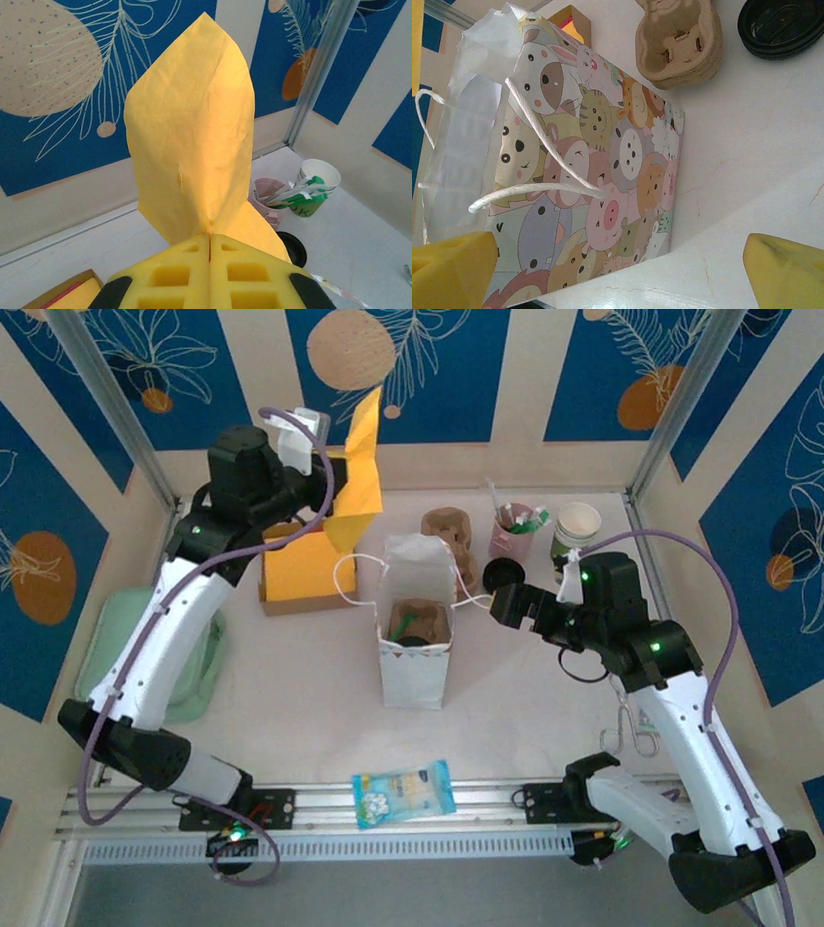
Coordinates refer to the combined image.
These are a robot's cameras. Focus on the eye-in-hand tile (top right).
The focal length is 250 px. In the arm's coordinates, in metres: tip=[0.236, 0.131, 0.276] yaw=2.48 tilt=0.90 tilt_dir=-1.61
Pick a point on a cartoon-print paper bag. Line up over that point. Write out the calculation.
Cartoon-print paper bag: at (605, 187)
Where the gripper would land: (749, 222)
Offset right in the picture ≈ -0.069 m
Offset up in the picture ≈ 0.031 m
Picture right, in the arm's axes = (cos(yaw), sin(yaw)) = (cos(2.48), sin(2.48)) = (-0.789, 0.614)
Picture up, in the arm's axes = (-sin(yaw), cos(yaw)) = (-0.614, -0.789)
Move = offset right · picture right + offset up · picture up = -0.069 · (-0.789, 0.614) + 0.031 · (-0.614, -0.789) = (0.035, -0.067) m
New position = tip + move = (0.236, 0.131) + (0.035, -0.067) = (0.271, 0.064) m
Distance to move = √(0.035² + (-0.067)²) = 0.076 m
Lined up before moving (within 0.02 m)? 0.076 ≥ 0.02, so no
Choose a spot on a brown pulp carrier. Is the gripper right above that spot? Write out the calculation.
Brown pulp carrier: at (679, 40)
Where the gripper would land: (749, 222)
Offset right in the picture ≈ -0.055 m
Offset up in the picture ≈ 0.245 m
Picture right, in the arm's axes = (cos(yaw), sin(yaw)) = (cos(2.48), sin(2.48)) = (-0.789, 0.614)
Picture up, in the arm's axes = (-sin(yaw), cos(yaw)) = (-0.614, -0.789)
Move = offset right · picture right + offset up · picture up = -0.055 · (-0.789, 0.614) + 0.245 · (-0.614, -0.789) = (-0.107, -0.227) m
New position = tip + move = (0.236, 0.131) + (-0.107, -0.227) = (0.129, -0.096) m
Distance to move = √((-0.107)² + (-0.227)²) = 0.251 m
Lined up (within 0.02 m)? 0.251 ≥ 0.02, so no
